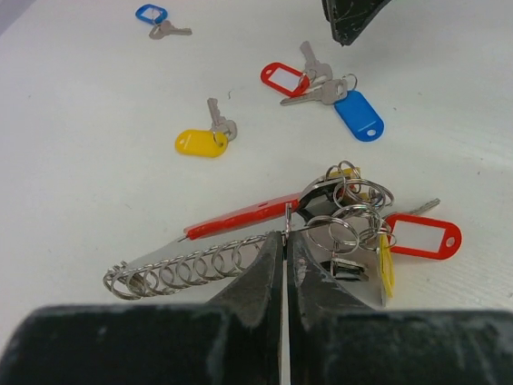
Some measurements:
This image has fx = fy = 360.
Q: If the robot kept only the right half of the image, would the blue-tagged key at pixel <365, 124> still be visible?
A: yes
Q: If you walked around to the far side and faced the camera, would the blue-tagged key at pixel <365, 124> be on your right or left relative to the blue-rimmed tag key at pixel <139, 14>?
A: left
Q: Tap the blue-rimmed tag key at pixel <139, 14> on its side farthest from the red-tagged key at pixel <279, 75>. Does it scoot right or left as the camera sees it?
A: right
